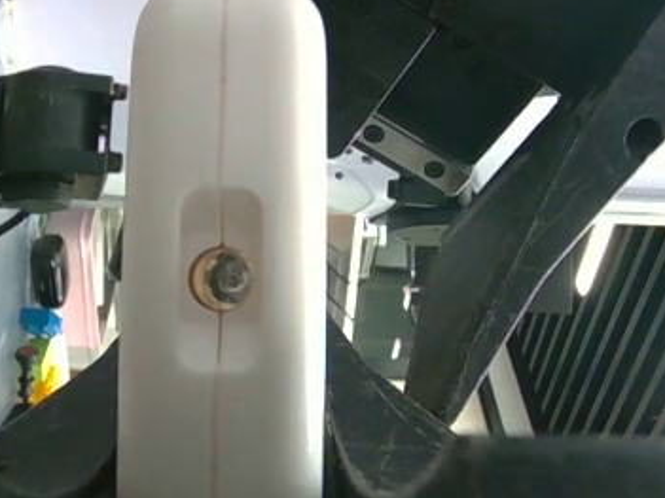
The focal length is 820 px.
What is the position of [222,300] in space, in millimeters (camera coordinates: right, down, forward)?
(-10, 5, 74)

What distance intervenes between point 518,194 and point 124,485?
5.68 inches

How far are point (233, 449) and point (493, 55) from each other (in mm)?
147

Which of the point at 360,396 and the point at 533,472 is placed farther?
the point at 360,396

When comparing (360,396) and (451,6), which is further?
(451,6)

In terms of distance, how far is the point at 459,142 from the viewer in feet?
0.74

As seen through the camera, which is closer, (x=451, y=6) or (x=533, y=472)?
(x=533, y=472)

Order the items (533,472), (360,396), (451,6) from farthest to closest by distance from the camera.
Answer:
(451,6)
(360,396)
(533,472)

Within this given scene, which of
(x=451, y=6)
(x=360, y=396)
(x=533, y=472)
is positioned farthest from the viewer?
(x=451, y=6)

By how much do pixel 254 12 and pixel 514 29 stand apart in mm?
128

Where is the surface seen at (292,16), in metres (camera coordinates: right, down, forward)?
(-0.004, -0.023, 0.078)

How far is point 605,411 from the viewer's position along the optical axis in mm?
3771

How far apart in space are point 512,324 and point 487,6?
0.239 feet

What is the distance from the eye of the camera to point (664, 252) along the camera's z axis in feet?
11.22

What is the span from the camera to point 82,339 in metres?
0.98

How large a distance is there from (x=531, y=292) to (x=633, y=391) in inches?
144.12

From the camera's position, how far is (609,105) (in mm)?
180

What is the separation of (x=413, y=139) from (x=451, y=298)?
0.182ft

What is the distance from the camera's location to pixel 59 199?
1.618ft

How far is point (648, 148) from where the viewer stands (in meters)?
0.18

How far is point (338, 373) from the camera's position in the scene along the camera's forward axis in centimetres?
10.0

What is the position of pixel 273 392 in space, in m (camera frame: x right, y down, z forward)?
(-0.005, 0.013, 0.073)

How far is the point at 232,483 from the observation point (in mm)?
72
